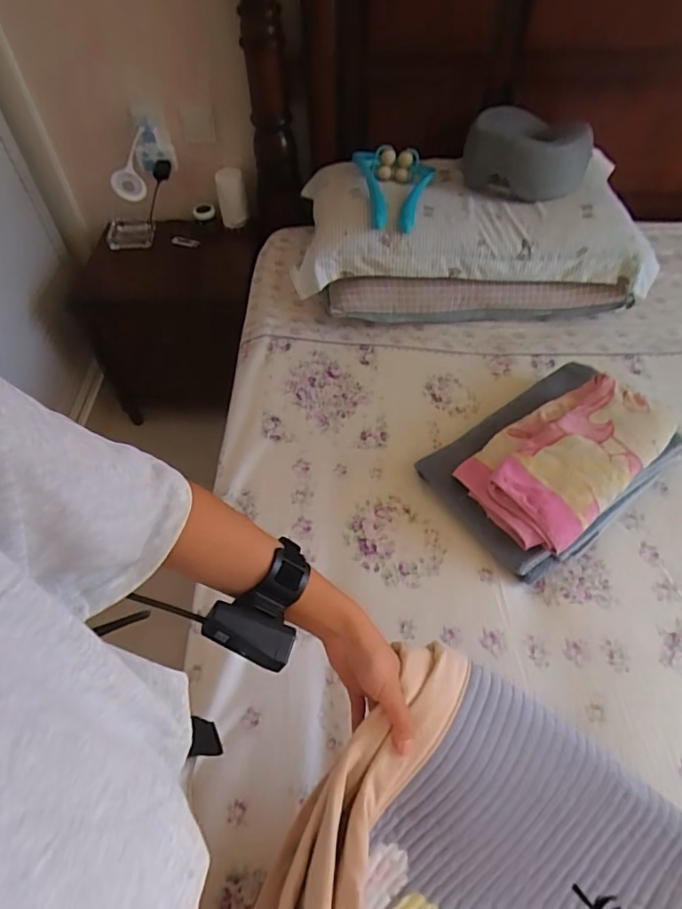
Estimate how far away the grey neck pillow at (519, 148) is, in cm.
115.4
